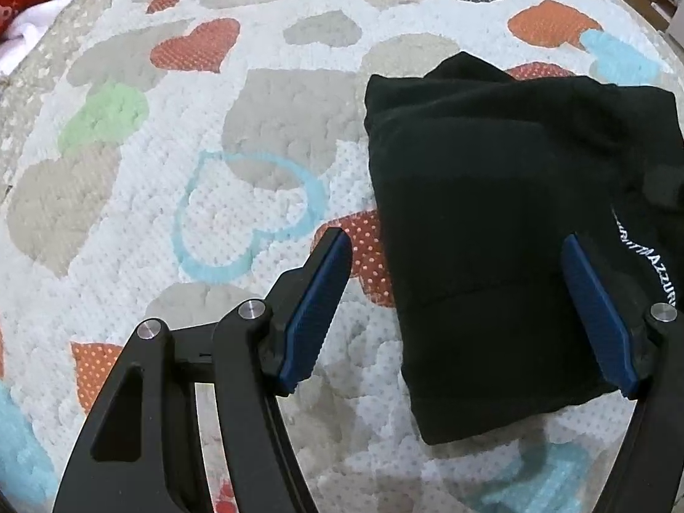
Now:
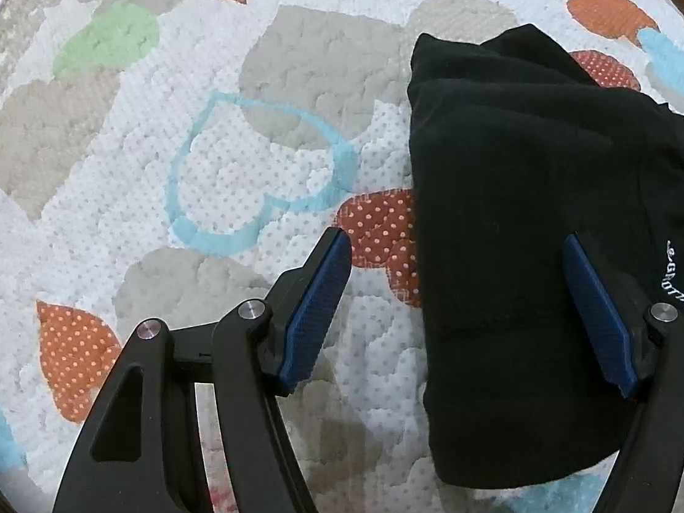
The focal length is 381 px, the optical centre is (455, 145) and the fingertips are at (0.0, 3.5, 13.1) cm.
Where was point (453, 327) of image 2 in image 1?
[420, 302]
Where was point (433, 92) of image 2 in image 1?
[385, 120]
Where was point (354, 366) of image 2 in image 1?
[340, 360]
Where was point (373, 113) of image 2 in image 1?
[336, 151]
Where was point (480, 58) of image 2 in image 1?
[424, 86]
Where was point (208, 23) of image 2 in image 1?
[189, 93]
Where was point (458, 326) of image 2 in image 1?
[425, 301]
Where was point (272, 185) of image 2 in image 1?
[259, 221]
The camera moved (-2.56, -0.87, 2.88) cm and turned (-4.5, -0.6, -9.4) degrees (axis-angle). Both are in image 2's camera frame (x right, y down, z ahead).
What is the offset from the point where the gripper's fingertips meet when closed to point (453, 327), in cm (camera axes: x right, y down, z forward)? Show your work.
Same point in image 1: (420, 302)
Lens distortion: too large to triangulate
Estimated depth ~ 11.1 cm
Right of the camera ~ -0.1 cm
Down from the camera ~ 5.8 cm
Offset = (right, down, depth) - fingertips = (-0.1, 5.8, 11.1) - (0.0, 3.5, 13.1) = (-0.1, 2.3, -2.0) cm
Between the fingers? maybe
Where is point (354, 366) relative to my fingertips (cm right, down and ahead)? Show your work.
Same point in image 1: (340, 360)
Lens distortion: noticeable, but triangulation still works here
Corrected for the turn = (340, 360) rotated by (4.5, 0.6, 9.4) degrees = (319, 302)
Parallax in y = 302 - 366 = -64 px
Pixels from centre = 302 - 145 = 157 px
Depth = (focal length * move down - pixels from centre * move ahead) / parallax = (381 * (-0.87) - 157 * 2.88) / (-64) = (-331.47 - 452.16) / (-64) = -783.63 / (-64) = 12.2 cm
Right of the camera ~ -3.8 cm
Down from the camera ~ 8.4 cm
Offset = (right, down, depth) - fingertips = (-3.8, 8.4, 12.2) - (0.0, 3.5, 13.1) = (-3.8, 4.9, -0.9) cm
Between the fingers? no
